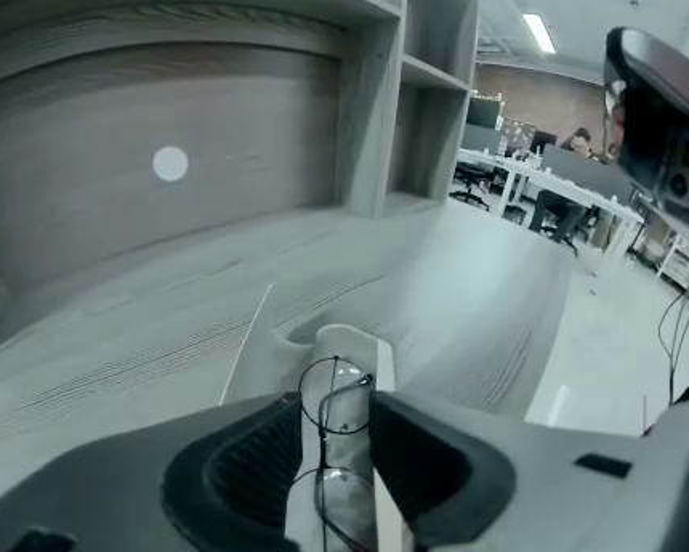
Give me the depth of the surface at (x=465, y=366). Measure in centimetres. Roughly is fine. Roughly 19 cm.
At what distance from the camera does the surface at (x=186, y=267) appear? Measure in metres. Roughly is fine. It's 0.26 m away.
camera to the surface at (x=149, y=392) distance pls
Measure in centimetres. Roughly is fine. 13 cm, roughly.
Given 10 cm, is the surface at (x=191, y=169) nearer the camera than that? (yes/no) no
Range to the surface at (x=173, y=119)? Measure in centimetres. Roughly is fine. The camera is 24 cm from the surface at (x=173, y=119).
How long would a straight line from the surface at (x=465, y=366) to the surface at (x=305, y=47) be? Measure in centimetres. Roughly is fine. I'd say 48 cm.
